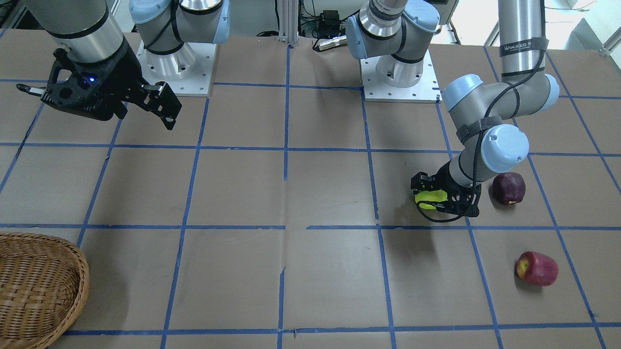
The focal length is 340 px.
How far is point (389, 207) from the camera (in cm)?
89.4
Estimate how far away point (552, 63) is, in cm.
120.8
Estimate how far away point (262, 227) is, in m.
0.85
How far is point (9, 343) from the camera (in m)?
0.67
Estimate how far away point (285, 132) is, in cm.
99.5
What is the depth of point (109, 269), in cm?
77.8
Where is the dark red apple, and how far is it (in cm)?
(508, 187), 87.1 cm
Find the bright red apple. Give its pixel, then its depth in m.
(536, 268), 0.762 m
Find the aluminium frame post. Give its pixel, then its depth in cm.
(288, 8), 109.0 cm
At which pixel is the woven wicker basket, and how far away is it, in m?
(45, 280), 0.743 m
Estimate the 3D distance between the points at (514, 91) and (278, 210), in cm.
57.7
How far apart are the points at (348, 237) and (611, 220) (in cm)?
71.3
